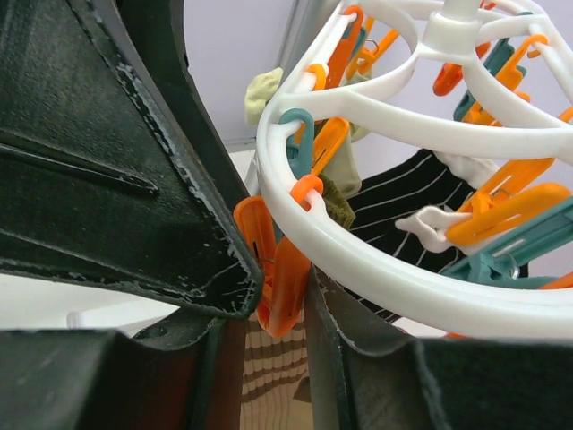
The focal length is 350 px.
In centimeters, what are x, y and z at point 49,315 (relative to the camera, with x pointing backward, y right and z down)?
(-41.0, -28.4, 11.8)

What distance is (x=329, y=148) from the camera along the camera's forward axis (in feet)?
0.629

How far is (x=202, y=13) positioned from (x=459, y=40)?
53.1cm

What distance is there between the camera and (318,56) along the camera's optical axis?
0.168m

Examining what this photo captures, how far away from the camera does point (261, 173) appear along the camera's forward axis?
4.38 inches

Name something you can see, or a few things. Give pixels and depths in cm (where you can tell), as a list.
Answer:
- black striped sock (402, 196)
- orange clip (285, 269): 12.4 cm

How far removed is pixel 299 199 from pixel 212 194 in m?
0.031

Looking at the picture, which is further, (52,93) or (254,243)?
(254,243)

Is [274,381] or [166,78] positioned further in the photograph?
[274,381]

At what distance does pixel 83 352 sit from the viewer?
3.2 cm

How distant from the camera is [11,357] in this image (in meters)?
0.032

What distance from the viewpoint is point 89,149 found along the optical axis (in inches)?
2.93

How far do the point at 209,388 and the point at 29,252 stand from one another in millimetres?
50

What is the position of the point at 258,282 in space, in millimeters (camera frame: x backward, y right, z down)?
(-86, -7, 16)

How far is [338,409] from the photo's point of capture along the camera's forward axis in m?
0.064

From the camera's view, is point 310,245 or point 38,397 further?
point 310,245

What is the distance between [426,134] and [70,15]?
0.368ft

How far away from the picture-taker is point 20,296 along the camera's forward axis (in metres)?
0.414
